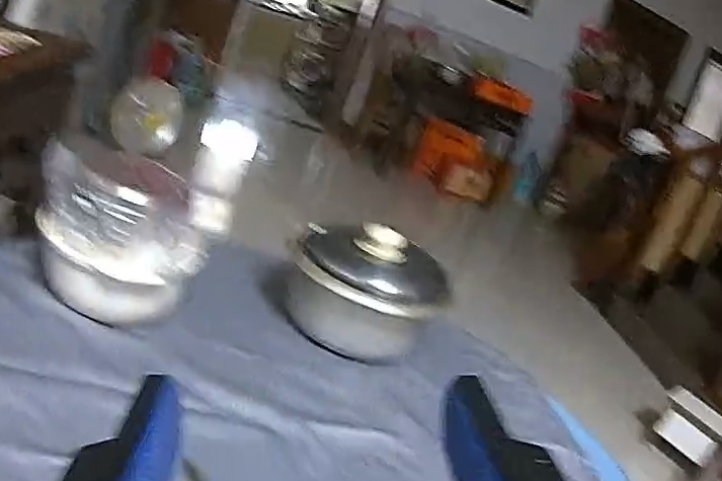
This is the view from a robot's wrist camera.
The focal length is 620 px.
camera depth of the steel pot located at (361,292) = 27.6 inches
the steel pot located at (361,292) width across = 7.2 inches
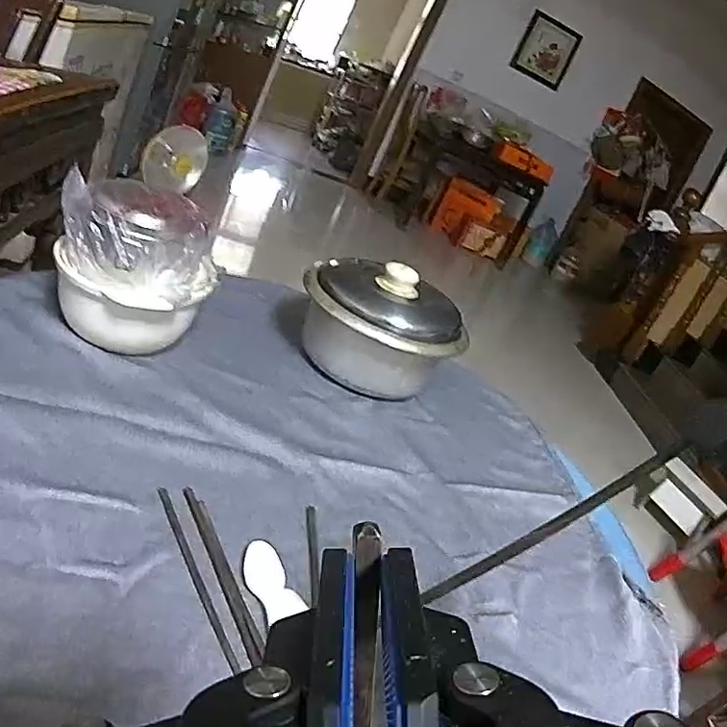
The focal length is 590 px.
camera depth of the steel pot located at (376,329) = 25.8 inches
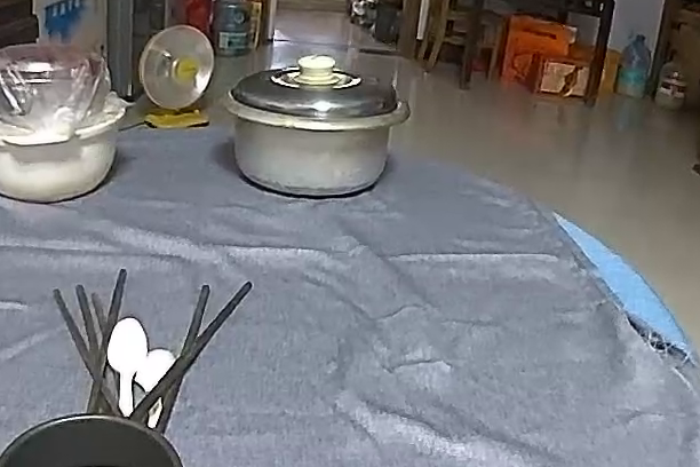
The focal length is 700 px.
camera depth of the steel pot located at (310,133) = 28.5 inches
